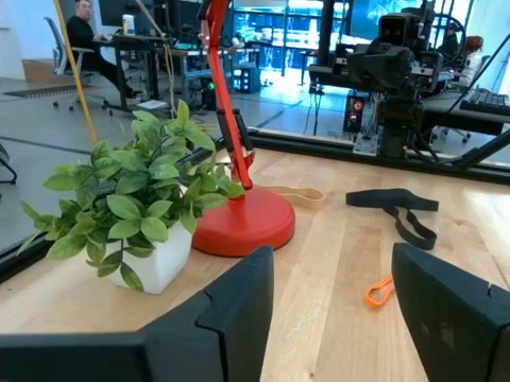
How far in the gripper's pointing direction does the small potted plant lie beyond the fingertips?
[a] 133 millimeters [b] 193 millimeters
[a] 133 millimeters
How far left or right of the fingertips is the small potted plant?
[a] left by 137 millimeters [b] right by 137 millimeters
[a] left by 137 millimeters
